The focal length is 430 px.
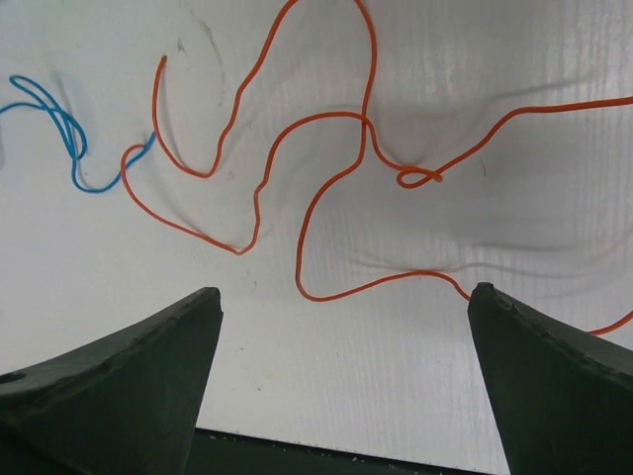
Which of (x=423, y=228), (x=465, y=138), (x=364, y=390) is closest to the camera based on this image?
(x=465, y=138)

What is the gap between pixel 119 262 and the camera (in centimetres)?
26.4

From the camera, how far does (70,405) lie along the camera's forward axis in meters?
0.07

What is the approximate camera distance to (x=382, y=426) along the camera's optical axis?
0.784 ft

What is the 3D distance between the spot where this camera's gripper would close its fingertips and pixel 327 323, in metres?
0.08

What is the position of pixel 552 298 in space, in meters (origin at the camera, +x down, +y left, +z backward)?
(0.026, -0.101, -0.175)

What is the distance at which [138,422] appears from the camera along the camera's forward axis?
0.09 m

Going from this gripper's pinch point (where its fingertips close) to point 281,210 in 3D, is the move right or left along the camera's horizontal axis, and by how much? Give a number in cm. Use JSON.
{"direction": "left", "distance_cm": 2.5}

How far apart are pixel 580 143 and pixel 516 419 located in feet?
0.34

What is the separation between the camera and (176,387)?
0.11m

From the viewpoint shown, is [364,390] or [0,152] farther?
[0,152]

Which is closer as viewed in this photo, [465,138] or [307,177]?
[465,138]

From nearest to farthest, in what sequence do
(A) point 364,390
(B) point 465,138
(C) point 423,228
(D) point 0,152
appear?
(B) point 465,138 < (C) point 423,228 < (A) point 364,390 < (D) point 0,152

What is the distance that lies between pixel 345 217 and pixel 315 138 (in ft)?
0.13

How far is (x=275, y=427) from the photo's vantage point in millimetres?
272

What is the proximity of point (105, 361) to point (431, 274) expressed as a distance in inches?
5.62

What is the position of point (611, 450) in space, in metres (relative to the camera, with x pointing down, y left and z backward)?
(0.035, -0.048, -0.065)

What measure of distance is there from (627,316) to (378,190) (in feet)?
0.39

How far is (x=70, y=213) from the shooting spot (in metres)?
0.26

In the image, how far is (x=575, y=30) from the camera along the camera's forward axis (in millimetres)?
137

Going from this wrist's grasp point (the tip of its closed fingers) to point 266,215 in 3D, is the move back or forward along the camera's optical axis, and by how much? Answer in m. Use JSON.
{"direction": "forward", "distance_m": 0.063}

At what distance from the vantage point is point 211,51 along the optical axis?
19.0cm

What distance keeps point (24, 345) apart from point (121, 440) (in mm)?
315

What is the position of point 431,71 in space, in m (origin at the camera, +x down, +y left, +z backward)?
(-0.064, -0.044, -0.159)

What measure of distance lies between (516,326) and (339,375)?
148mm

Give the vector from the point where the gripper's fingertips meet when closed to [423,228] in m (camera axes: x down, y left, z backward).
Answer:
(-0.022, -0.039, -0.036)

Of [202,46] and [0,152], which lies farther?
[0,152]
